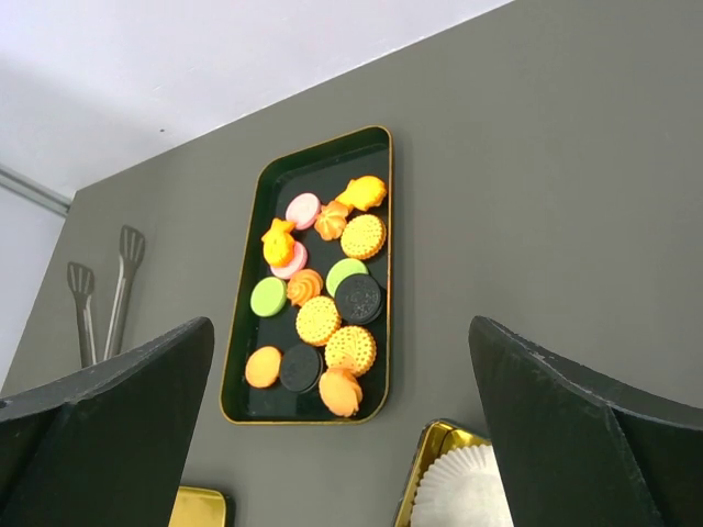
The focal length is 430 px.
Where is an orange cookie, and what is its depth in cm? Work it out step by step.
Position in the image: (261, 370)
Opposite edges: (259, 386), (266, 346)
Size in the image = sqrt((266 - 259)^2 + (386 - 346)^2) = 41 px
Real size ≈ 3.9 cm
Depth = focal length * real size / size in the image = 430 * 3.9 / 41 = 40.9 cm
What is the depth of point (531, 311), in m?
0.334
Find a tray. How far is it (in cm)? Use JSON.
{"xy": [321, 169], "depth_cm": 51.7}
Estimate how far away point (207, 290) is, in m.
0.530
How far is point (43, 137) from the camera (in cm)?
71.2
